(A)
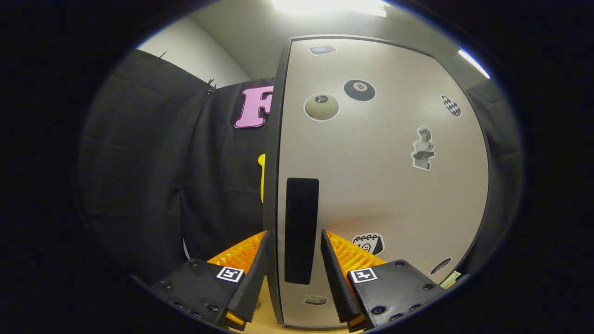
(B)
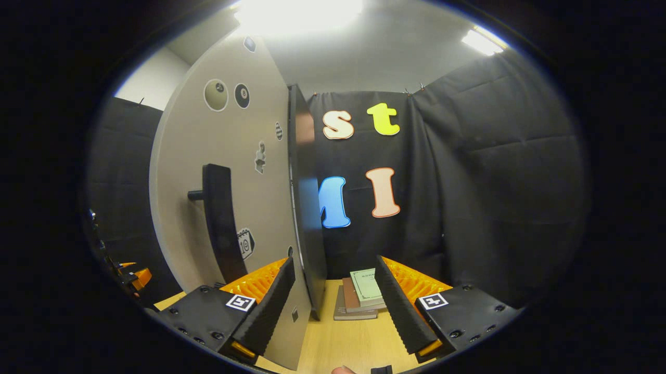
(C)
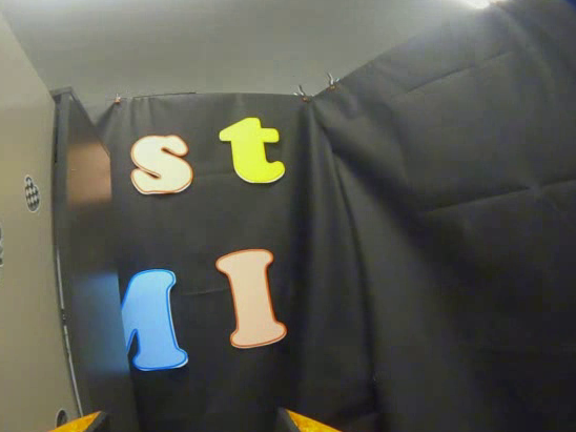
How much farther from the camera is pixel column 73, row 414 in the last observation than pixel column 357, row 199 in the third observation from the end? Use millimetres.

112 mm.

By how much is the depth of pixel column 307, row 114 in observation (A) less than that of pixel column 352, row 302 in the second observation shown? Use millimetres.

300 mm.

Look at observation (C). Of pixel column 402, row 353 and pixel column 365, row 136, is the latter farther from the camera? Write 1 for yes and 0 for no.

1

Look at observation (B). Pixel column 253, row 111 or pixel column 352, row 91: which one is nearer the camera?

Pixel column 253, row 111.

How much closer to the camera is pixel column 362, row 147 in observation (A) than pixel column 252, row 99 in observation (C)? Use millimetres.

968 mm.

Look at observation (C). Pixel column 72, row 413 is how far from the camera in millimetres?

265 mm.

